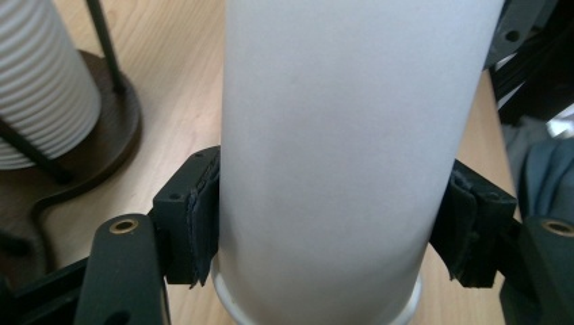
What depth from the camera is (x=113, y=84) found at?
0.611 feet

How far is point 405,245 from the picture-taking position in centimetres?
6.6

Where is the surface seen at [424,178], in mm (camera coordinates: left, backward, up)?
(-29, -60, -3)

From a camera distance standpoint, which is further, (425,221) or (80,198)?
(80,198)

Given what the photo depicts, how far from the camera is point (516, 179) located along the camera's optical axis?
0.843 ft

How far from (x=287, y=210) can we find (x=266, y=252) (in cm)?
1.4

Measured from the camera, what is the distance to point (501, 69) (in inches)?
14.26

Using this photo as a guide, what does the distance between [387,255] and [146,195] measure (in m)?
0.148

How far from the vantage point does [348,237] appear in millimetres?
61

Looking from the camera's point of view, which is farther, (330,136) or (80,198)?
(80,198)

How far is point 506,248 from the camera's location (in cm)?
6.6

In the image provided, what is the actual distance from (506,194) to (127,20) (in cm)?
26.7

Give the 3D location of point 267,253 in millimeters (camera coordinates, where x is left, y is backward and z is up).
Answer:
(4, -69, -22)

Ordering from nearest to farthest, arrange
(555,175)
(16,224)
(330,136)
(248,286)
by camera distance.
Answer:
(330,136)
(248,286)
(16,224)
(555,175)

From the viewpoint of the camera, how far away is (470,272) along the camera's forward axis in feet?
0.238

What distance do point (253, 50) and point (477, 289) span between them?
21.5 cm

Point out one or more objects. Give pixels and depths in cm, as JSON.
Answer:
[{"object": "cup", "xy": [339, 150], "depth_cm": 5.5}]

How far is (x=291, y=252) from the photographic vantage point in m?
0.065
